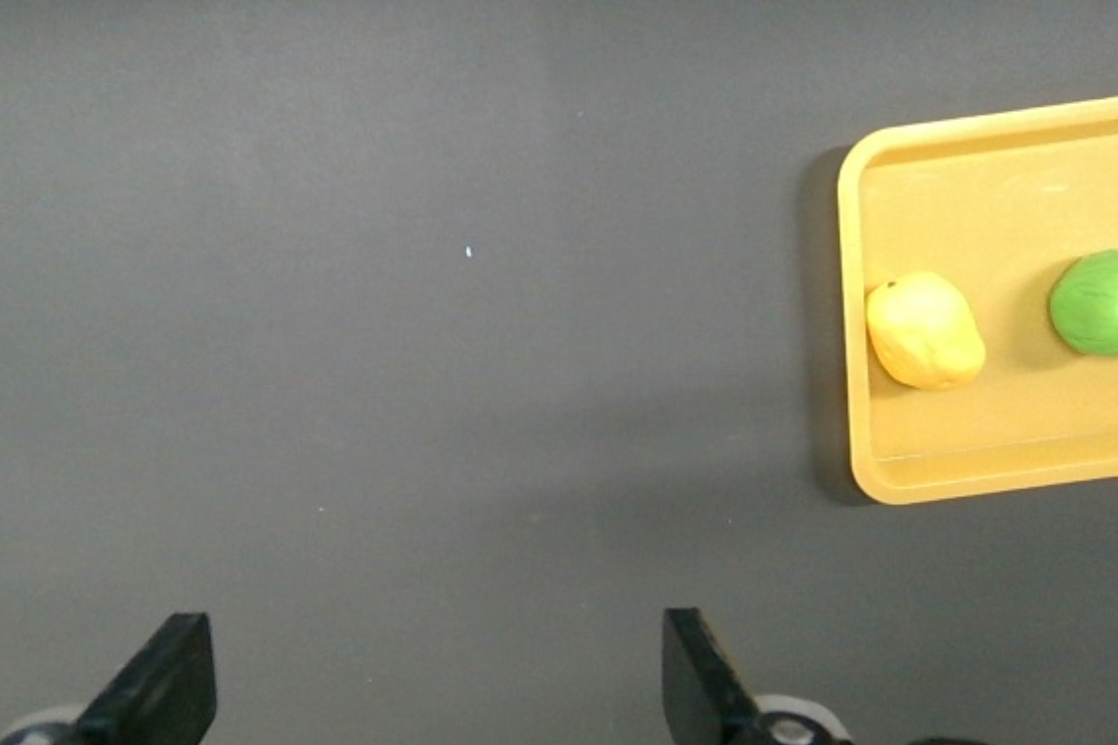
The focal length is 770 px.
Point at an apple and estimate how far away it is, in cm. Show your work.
Position in the image: (1089, 302)
Endpoints: (1083, 257), (1083, 352)
Apparent size = 352 - 257 = 95 px
Physical size ≈ 6.6 cm
Distance = focal length * physical size / apparent size = 770 * 6.6 / 95 = 53.5 cm
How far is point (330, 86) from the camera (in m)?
0.523
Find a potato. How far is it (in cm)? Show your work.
Position in the image: (924, 330)
Endpoints: (901, 276), (943, 387)
Apparent size = sqrt((943 - 901)^2 + (387 - 276)^2) = 119 px
Physical size ≈ 8.1 cm
Distance = focal length * physical size / apparent size = 770 * 8.1 / 119 = 52.4 cm
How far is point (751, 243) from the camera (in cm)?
54.4
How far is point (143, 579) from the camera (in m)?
0.586
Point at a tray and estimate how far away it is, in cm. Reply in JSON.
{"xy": [960, 461], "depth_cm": 56.7}
